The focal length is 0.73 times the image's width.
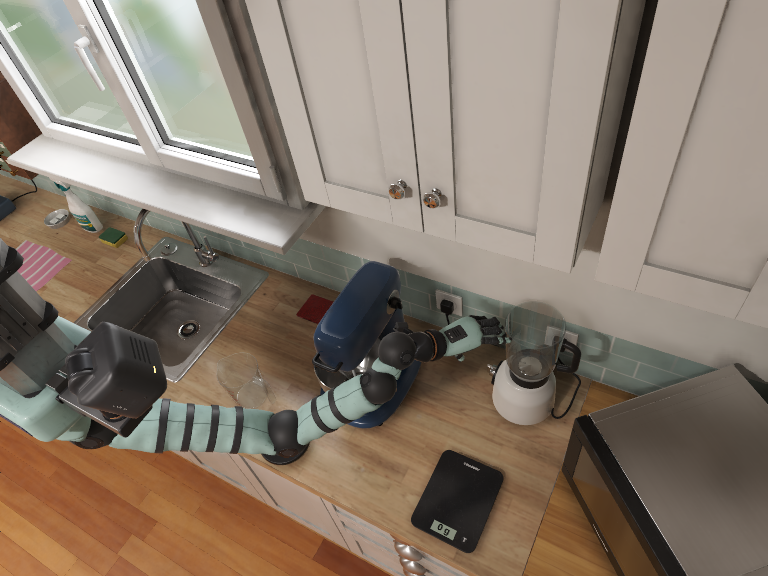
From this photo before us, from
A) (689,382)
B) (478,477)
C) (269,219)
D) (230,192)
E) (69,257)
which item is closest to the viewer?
(689,382)

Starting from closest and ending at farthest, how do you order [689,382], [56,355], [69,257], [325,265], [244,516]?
[56,355] → [689,382] → [325,265] → [69,257] → [244,516]

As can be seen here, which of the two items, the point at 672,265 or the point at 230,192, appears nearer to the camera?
the point at 672,265

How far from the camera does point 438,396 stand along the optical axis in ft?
5.34

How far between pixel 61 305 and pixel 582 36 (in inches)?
79.25

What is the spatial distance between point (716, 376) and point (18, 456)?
2.98m

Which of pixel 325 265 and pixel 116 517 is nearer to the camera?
pixel 325 265

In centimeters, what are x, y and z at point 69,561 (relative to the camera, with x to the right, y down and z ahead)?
(-132.1, 114.9, 236.8)

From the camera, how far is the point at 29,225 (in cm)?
242.1

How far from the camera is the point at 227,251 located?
2.13m

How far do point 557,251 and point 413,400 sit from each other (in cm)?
76.8

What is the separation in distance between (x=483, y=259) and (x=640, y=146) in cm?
68.9

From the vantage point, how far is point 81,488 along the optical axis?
258.0 cm

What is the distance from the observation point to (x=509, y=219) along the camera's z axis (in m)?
1.02

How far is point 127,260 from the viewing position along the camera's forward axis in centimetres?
219.1

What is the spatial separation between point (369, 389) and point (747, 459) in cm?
76.5

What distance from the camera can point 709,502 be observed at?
1078mm

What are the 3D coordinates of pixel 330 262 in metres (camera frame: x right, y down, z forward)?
(-0.174, -0.083, 1.833)

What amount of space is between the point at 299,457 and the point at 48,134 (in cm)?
145.8

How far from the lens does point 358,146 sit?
3.529 ft

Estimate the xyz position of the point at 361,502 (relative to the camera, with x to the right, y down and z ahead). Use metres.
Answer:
(-0.058, 0.554, 1.455)

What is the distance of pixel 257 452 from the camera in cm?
116.9

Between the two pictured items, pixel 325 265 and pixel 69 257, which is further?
pixel 69 257
